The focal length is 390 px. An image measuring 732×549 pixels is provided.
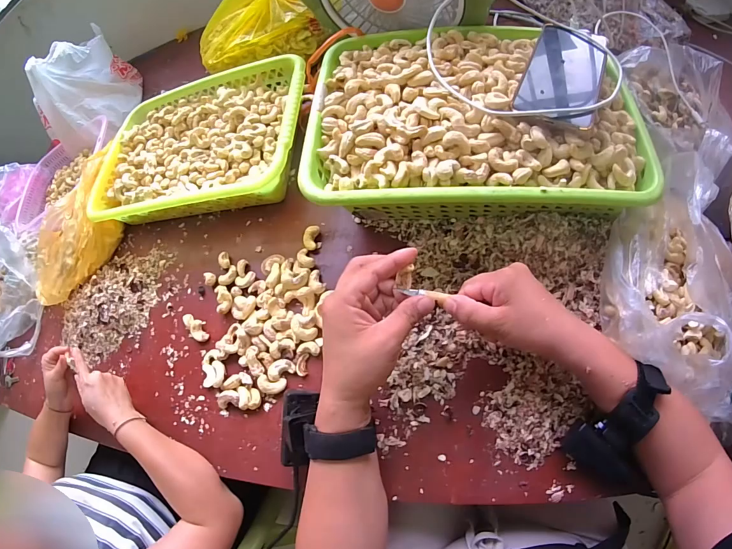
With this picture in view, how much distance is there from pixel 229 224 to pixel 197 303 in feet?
0.361

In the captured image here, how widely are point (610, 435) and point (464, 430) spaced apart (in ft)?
0.441

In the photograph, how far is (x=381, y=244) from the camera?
42.8cm

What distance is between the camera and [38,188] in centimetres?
63.3

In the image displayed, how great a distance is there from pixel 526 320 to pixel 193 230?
0.429 meters

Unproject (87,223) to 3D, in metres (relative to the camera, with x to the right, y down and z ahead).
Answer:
(-0.412, -0.087, 0.476)

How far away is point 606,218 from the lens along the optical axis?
1.138 feet

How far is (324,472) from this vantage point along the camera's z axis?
0.275 meters

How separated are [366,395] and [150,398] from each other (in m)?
0.300

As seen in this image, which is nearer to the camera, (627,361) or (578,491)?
(627,361)

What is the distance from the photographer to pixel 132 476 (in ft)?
1.355

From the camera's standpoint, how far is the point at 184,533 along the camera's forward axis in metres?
0.296

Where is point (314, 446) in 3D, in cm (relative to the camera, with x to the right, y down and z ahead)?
(-3.9, 13.2, 28.1)

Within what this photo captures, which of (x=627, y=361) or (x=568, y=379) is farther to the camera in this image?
(x=568, y=379)

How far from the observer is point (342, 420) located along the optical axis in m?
0.279

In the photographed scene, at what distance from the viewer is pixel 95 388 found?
342mm

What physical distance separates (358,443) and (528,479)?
162 millimetres

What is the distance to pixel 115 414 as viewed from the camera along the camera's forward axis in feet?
1.096

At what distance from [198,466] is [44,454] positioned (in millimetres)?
299

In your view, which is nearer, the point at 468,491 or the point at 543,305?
the point at 543,305

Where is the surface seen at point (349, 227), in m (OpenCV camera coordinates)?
(-0.018, -0.053, 0.442)
